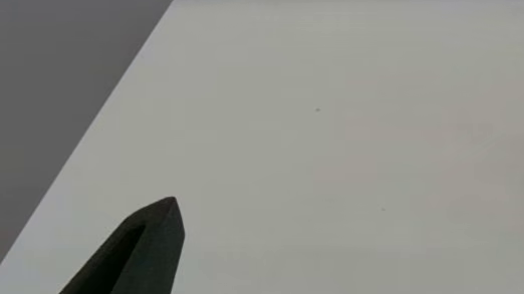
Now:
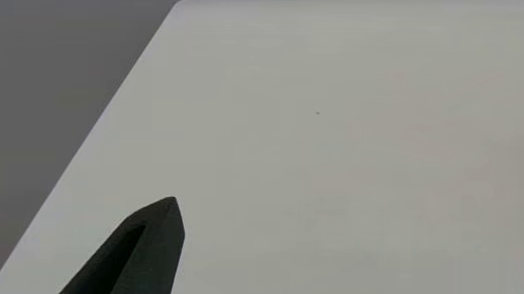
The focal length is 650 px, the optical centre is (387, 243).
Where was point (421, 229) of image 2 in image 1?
[421, 227]
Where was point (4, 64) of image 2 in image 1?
[2, 61]
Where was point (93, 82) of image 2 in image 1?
[92, 79]
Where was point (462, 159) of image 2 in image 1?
[462, 156]
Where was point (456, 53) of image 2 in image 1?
[456, 50]
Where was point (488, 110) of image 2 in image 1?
[489, 108]
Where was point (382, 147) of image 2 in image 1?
[383, 144]
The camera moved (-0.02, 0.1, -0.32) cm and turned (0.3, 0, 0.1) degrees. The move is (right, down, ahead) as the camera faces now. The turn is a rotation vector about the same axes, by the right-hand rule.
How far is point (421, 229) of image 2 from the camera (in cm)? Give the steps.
Match in image 1: (421, 227)
Lens distortion: small
Without the rotation = (421, 227) rotated by (-0.3, 0, -0.1) degrees = (421, 230)
Shift in y = 230 - 229 = 1 px, too small to triangulate
Estimated depth ~ 41.9 cm
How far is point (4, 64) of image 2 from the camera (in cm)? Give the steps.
Match in image 1: (2, 61)
Lens distortion: small
Without the rotation = (2, 61) rotated by (-0.3, 0, -0.1) degrees = (2, 65)
Shift in x = 2 - 4 = -2 px, too small to triangulate
Estimated depth ~ 73.6 cm
